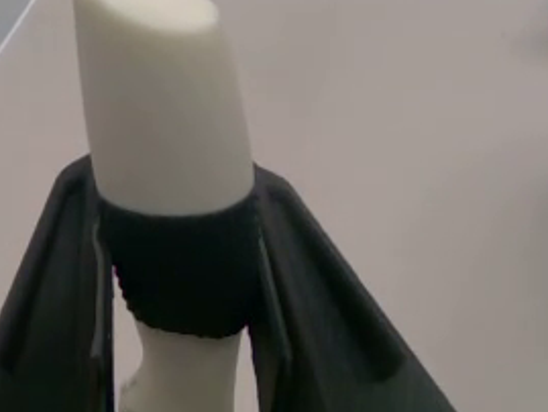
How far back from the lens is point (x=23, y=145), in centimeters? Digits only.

63.4

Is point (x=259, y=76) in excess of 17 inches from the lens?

yes

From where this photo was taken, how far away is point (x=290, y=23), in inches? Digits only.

30.4

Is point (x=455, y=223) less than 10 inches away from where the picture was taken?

no

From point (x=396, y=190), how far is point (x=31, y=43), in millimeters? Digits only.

472

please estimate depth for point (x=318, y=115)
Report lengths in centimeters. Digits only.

65.3

